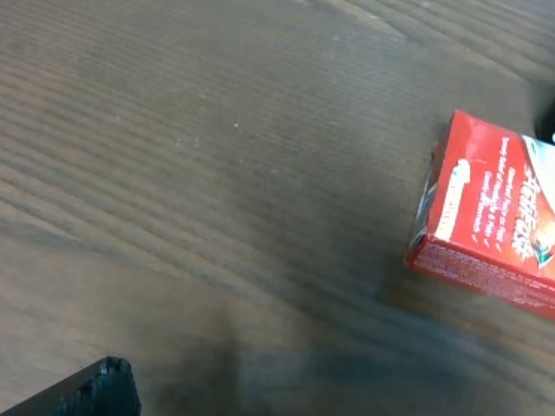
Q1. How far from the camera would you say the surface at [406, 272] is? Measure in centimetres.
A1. 20.6 centimetres

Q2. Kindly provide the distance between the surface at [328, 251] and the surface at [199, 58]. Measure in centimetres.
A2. 12.6 centimetres

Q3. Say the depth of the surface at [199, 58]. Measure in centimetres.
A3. 26.2 centimetres

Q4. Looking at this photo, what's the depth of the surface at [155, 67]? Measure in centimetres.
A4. 25.7 centimetres

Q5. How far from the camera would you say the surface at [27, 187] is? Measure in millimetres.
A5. 220 millimetres

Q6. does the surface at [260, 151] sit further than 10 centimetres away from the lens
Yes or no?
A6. yes

